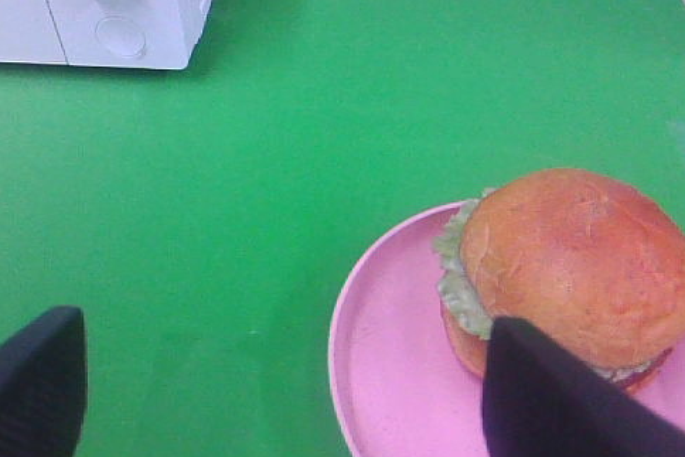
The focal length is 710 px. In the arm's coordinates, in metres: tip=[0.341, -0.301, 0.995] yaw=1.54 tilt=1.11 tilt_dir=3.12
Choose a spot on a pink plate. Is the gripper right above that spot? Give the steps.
Pink plate: pixel (398, 401)
Spot straight below the gripper: below the image
Gap right in the image ≈ 0.054 m
Gap up in the image ≈ 0.104 m
Image right, in the arm's axes = (cos(yaw), sin(yaw)) = (cos(1.54), sin(1.54)) = (0.031, 1.000)
Image up, in the arm's axes = (-sin(yaw), cos(yaw)) = (-1.000, 0.031)
Move = gap right × image right + gap up × image up = 0.054 × (0.031, 1.000) + 0.104 × (-1.000, 0.031) = (-0.102, 0.057) m
New position = tip + move = (0.341, -0.301) + (-0.102, 0.057) = (0.239, -0.244) m
Length of the move = √((-0.102)² + 0.057²) = 0.117 m
Lined up (within 0.02 m)? 0.117 ≥ 0.02, so no
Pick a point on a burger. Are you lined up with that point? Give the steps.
Burger: pixel (568, 273)
Spot straight below the gripper: below the image
Gap right in the image ≈ 0.118 m
Gap up in the image ≈ 0.115 m
Image right, in the arm's axes = (cos(yaw), sin(yaw)) = (cos(1.54), sin(1.54)) = (0.031, 1.000)
Image up, in the arm's axes = (-sin(yaw), cos(yaw)) = (-1.000, 0.031)
Move = gap right × image right + gap up × image up = 0.118 × (0.031, 1.000) + 0.115 × (-1.000, 0.031) = (-0.111, 0.122) m
New position = tip + move = (0.341, -0.301) + (-0.111, 0.122) = (0.230, -0.179) m
Length of the move = √((-0.111)² + 0.122²) = 0.165 m
Lined up (within 0.02 m)? 0.165 ≥ 0.02, so no
